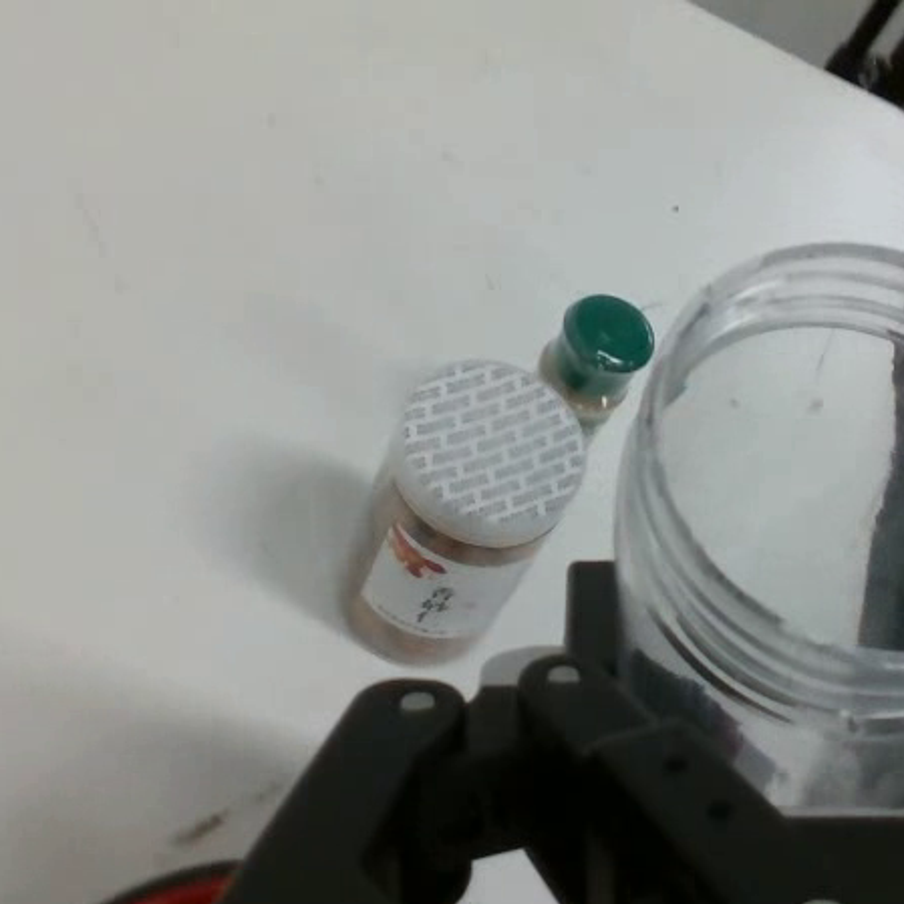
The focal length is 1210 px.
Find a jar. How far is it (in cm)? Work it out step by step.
Location: (484, 468)
Edge pixels: (379, 486), (540, 544)
Apparent size = √((540 - 379)² + (544 - 486)²) = 171 px
True size ≈ 5.7 cm
Distance from the camera = focal length × true size / apparent size = 1210 × 5.7 / 171 = 40.3 cm
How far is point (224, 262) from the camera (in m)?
0.542
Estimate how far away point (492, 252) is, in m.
0.601
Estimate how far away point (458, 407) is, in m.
0.400
